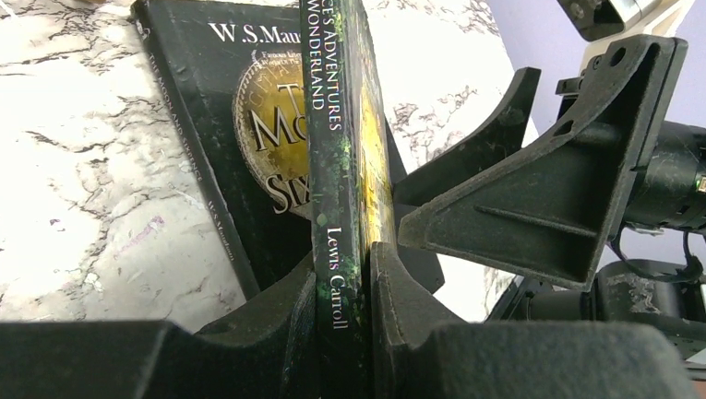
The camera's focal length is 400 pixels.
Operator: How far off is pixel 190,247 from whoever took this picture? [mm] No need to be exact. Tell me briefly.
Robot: It's 198 mm away.
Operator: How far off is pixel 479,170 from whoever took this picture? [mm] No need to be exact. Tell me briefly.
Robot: It's 257 mm away.
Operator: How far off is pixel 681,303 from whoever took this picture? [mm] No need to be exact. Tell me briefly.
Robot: It's 309 mm away.
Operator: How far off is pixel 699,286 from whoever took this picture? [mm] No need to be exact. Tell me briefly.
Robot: It's 314 mm away.
